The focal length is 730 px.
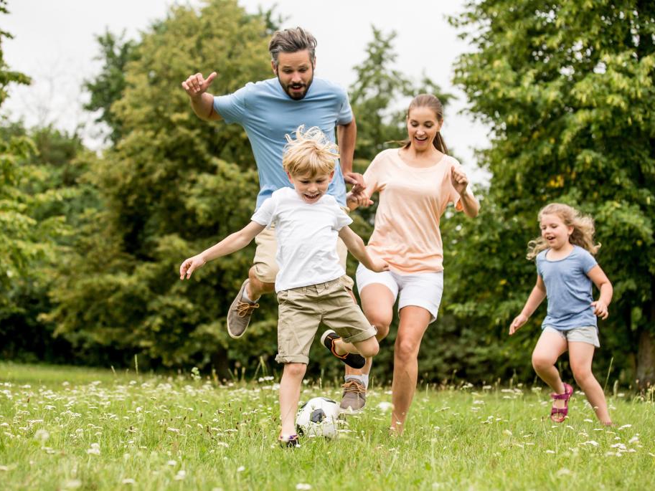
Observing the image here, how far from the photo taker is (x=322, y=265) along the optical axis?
473cm

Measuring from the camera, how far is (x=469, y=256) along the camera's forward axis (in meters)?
16.3

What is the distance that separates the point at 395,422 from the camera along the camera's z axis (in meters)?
5.32

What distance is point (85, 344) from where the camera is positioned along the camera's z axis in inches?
1210

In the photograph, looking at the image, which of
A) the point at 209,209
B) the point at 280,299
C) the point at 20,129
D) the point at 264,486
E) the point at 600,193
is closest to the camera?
the point at 264,486

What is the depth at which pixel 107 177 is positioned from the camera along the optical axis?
79.7 feet

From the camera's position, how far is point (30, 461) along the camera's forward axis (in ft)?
11.5

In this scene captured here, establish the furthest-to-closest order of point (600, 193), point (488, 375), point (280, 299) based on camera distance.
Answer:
point (488, 375)
point (600, 193)
point (280, 299)

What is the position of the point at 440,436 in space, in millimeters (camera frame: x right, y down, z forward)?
(809, 1375, 5225)

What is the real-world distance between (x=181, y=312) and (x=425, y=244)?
18122 mm

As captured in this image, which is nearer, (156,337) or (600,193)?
(600,193)

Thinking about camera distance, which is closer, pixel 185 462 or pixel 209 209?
pixel 185 462

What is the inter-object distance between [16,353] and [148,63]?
51.5ft

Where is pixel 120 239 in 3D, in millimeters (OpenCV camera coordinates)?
(-7071, -196, 24839)

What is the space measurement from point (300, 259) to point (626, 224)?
1020cm

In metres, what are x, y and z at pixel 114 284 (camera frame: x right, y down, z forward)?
(-6.58, 1.22, 22.48)

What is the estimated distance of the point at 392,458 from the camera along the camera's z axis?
4.05 m

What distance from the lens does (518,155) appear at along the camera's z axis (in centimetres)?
1645

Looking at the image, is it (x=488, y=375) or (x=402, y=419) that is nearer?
(x=402, y=419)

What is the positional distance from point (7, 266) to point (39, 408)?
9297 mm

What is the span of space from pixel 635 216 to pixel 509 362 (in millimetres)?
9174

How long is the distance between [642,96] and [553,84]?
1.64 metres

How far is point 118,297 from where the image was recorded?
22.6 metres
